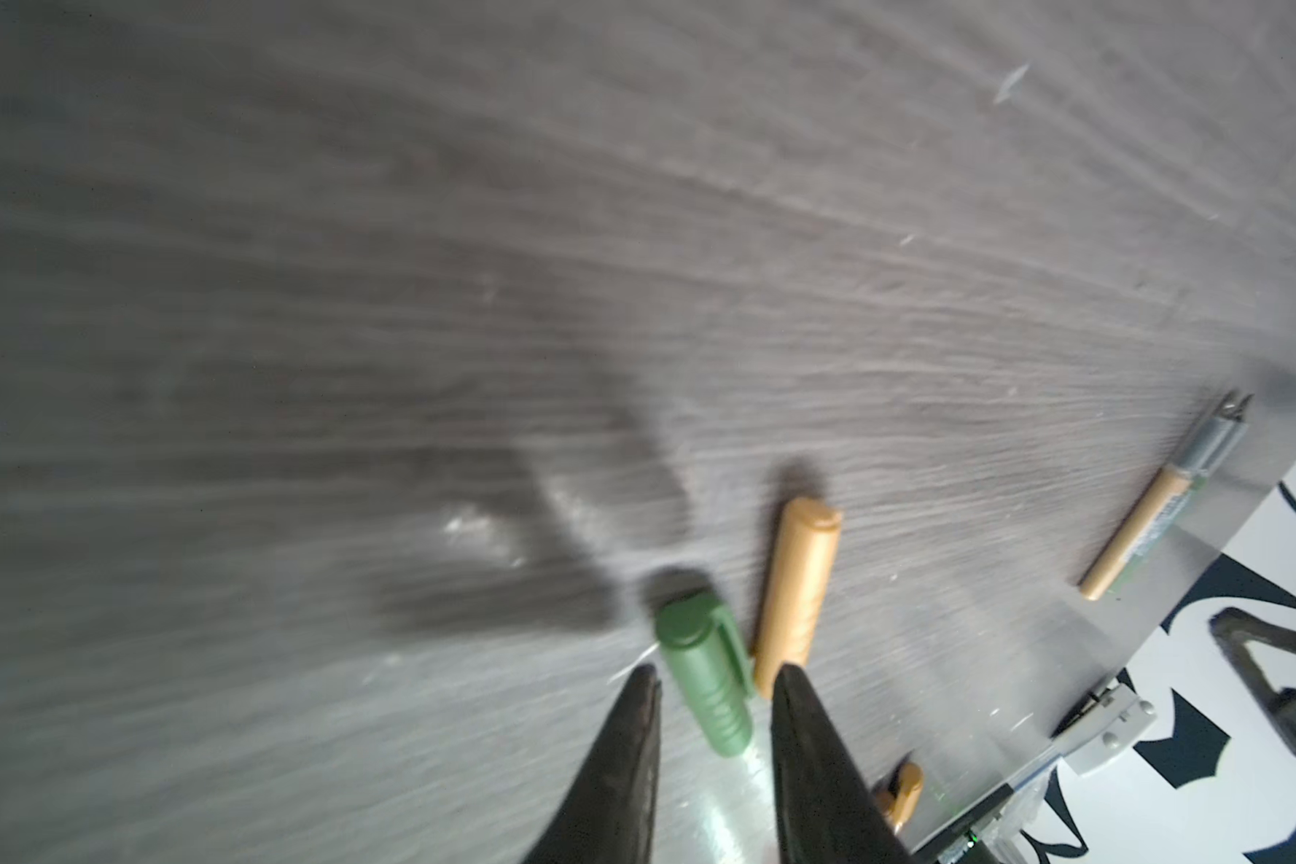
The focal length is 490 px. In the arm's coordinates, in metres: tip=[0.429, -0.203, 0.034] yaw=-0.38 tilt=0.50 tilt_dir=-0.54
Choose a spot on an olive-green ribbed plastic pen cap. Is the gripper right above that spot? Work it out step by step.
Olive-green ribbed plastic pen cap: at (703, 675)
Spot straight below the gripper: (683, 651)
Gap right in the image ≈ 0.004 m
Gap up in the image ≈ -0.009 m
Image right, in the arm's axes = (cos(yaw), sin(yaw)) = (cos(-0.38), sin(-0.38)) = (0.929, -0.371)
Image up, in the arm's axes = (-sin(yaw), cos(yaw)) = (0.371, 0.929)
Move = gap right × image right + gap up × image up = 0.004 × (0.929, -0.371) + (-0.009) × (0.371, 0.929) = (0.000, -0.010) m
New position = tip + move = (0.429, -0.203) + (0.000, -0.010) = (0.429, -0.213) m
Length of the move = √(0.000² + (-0.010)²) = 0.010 m
Lined up (within 0.02 m)? 0.010 < 0.02, so yes
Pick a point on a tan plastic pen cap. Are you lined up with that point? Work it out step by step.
Tan plastic pen cap: at (798, 584)
Spot straight below the gripper: (683, 651)
Gap right in the image ≈ 0.027 m
Gap up in the image ≈ 0.007 m
Image right, in the arm's axes = (cos(yaw), sin(yaw)) = (cos(-0.38), sin(-0.38)) = (0.929, -0.371)
Image up, in the arm's axes = (-sin(yaw), cos(yaw)) = (0.371, 0.929)
Move = gap right × image right + gap up × image up = 0.027 × (0.929, -0.371) + 0.007 × (0.371, 0.929) = (0.028, -0.004) m
New position = tip + move = (0.429, -0.203) + (0.028, -0.004) = (0.457, -0.207) m
Length of the move = √(0.028² + (-0.004)²) = 0.028 m
Lined up (within 0.02 m)? 0.028 ≥ 0.02, so no
